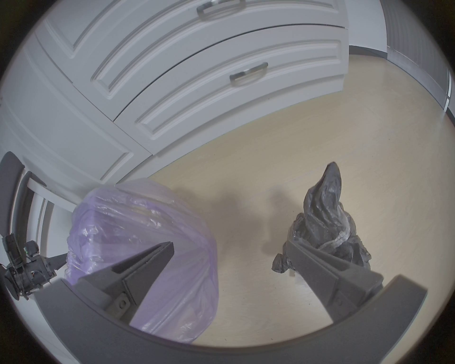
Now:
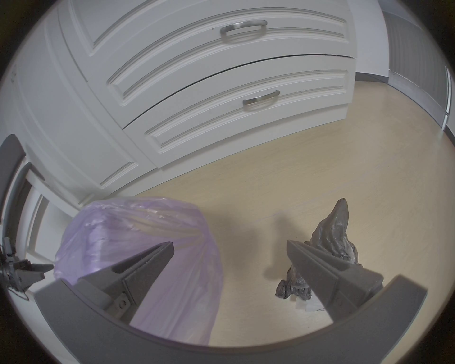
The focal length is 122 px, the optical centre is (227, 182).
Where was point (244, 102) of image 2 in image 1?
[231, 77]
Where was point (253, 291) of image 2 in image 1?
[252, 267]
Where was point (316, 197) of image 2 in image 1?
[312, 170]
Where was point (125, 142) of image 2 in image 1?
[118, 134]
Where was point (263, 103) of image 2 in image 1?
[251, 77]
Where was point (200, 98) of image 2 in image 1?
[185, 79]
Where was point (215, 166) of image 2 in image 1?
[209, 146]
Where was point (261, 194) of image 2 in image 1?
[256, 170]
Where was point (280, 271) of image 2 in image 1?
[277, 246]
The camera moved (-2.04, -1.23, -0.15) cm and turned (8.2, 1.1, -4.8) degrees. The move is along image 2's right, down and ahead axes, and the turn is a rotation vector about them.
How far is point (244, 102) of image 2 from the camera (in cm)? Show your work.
In image 1: (231, 77)
Lens distortion: too large to triangulate
Depth ≈ 29.7 cm
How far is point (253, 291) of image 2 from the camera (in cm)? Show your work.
In image 1: (252, 267)
Lens distortion: too large to triangulate
Depth ≈ 18.8 cm
